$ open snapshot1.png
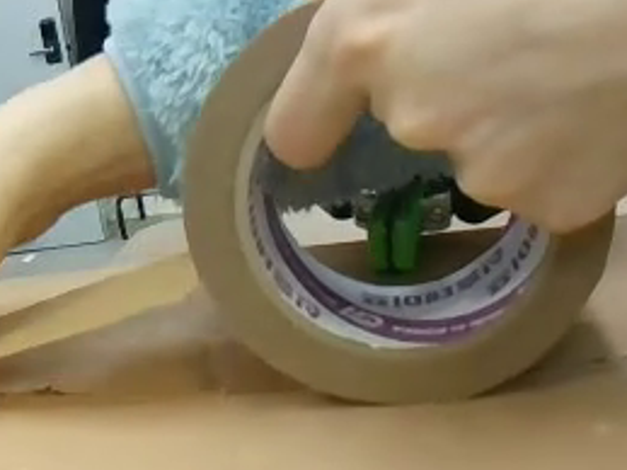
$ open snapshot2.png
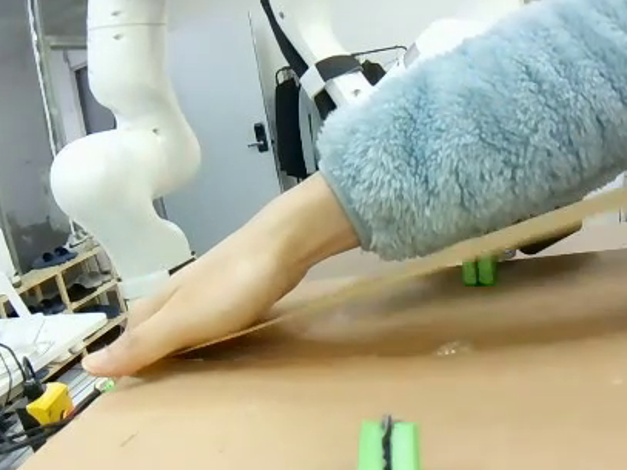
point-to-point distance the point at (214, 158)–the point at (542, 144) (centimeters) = 397.2
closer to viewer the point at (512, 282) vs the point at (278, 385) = point at (278, 385)
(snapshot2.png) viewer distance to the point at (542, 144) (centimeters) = 22.4
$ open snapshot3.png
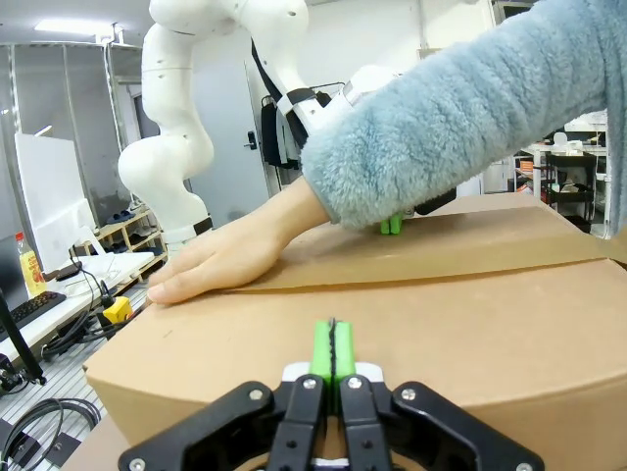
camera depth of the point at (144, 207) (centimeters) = 307.8
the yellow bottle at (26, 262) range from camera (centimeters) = 82.4
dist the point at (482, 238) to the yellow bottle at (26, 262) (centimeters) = 117.6
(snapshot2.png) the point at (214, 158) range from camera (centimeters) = 406.8
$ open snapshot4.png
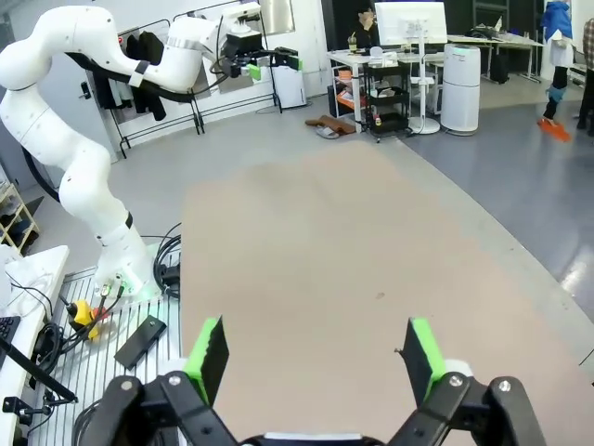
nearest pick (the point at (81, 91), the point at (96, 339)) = point at (96, 339)
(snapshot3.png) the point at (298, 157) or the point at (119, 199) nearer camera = point at (119, 199)
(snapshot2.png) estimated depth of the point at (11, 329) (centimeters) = 108.2
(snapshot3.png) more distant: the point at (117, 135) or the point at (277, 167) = point at (277, 167)
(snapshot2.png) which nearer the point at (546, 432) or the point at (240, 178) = point at (546, 432)
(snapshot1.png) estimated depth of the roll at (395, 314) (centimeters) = 24.7
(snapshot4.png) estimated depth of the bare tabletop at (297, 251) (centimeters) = 67.2
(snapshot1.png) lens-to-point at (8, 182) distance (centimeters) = 26.2
